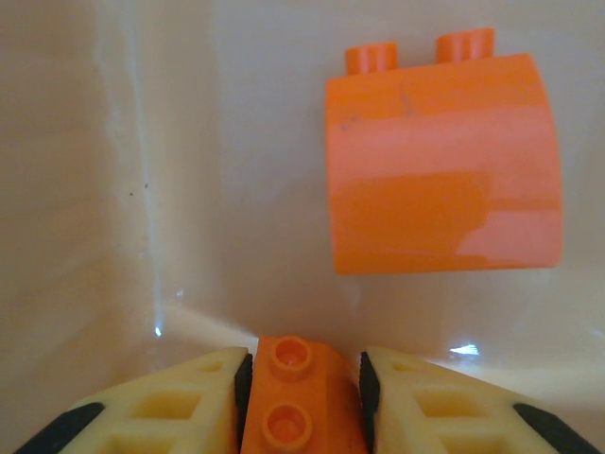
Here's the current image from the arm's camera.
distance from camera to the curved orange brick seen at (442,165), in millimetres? 55mm
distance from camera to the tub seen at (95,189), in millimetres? 83mm
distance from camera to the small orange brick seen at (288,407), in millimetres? 70mm
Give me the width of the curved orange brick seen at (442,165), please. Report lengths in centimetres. 3.4cm
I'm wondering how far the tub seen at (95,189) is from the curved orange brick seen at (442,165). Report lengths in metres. 0.074m
